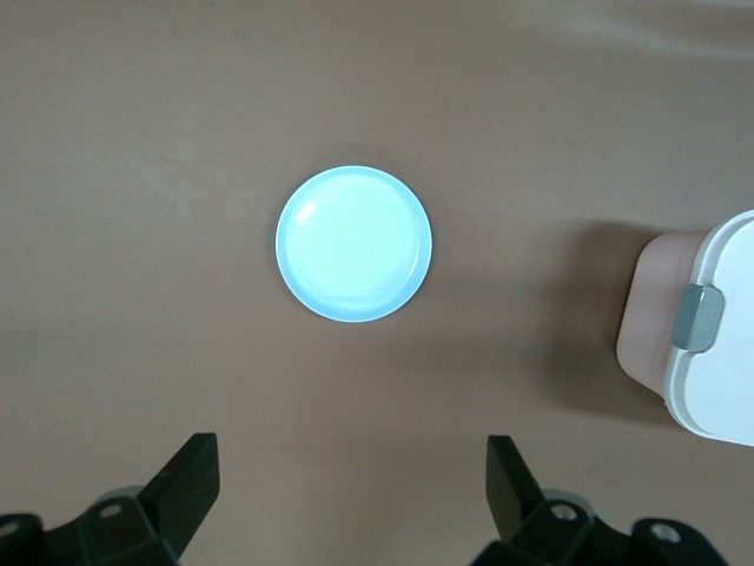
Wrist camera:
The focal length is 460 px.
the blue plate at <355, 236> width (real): 18.6 centimetres
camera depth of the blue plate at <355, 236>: 55.6 centimetres
